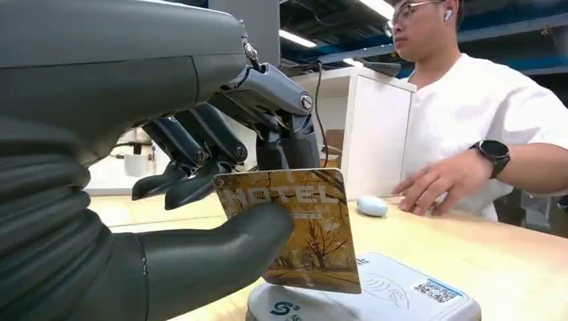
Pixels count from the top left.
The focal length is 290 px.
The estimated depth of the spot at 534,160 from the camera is 501 millimeters.
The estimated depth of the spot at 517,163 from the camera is 502 millimeters.
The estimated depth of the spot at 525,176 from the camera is 503 millimeters.
